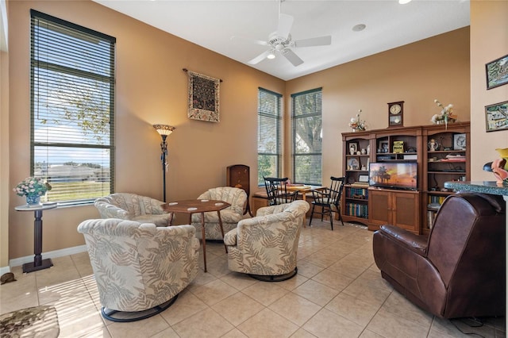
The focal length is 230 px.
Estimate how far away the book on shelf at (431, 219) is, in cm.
411.7
